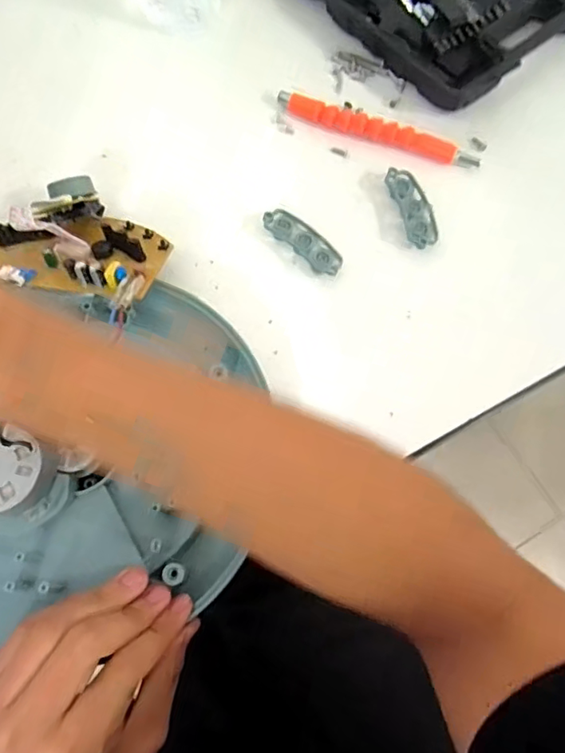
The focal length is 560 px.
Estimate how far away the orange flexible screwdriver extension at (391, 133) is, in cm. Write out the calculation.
Endpoints: (277, 99), (481, 162)
True size ≈ 17.2 cm
Size in the image = sqrt((481 - 277)^2 + (162 - 99)^2) = 214 px
Depth = focal length * true size / size in the image = 560 * 17.2 / 214 = 45.0 cm
